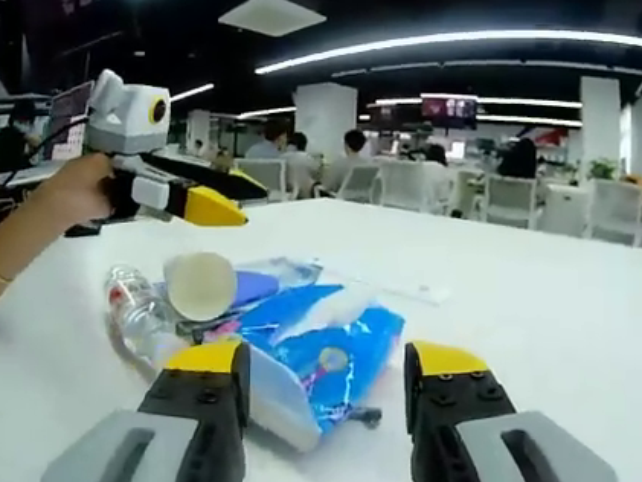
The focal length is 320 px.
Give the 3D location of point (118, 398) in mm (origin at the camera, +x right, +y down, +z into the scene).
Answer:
(-164, 137, 207)

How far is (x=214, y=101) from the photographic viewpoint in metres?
4.68

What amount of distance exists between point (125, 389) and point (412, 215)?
0.95 meters

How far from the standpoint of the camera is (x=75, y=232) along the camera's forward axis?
1.991 ft

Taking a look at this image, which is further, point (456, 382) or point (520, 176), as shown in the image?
point (520, 176)

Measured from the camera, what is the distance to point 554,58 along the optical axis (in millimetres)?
3206

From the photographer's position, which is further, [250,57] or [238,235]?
[250,57]

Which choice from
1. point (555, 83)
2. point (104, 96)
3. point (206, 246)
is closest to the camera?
point (104, 96)

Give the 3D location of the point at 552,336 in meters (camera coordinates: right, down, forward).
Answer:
(0.279, 0.126, 0.309)

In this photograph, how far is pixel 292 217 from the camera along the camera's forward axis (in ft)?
3.15

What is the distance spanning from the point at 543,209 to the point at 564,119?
294.2 cm

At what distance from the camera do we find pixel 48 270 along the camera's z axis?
0.41 m

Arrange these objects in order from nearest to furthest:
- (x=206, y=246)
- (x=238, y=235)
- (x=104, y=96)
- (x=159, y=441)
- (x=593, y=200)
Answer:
(x=159, y=441), (x=104, y=96), (x=206, y=246), (x=238, y=235), (x=593, y=200)

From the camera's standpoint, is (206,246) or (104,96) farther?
(206,246)

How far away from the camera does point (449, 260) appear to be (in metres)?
0.60

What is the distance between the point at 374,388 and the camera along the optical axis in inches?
10.29

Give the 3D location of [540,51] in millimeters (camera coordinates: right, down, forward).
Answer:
(3081, -2487, 3129)

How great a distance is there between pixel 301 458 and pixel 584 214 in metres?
2.89

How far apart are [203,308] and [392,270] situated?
33.4 cm

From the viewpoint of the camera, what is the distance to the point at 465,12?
105.66 inches

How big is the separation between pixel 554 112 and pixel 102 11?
220.44 inches

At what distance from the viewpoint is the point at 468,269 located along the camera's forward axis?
55.0 centimetres

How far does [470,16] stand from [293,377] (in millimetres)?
4028
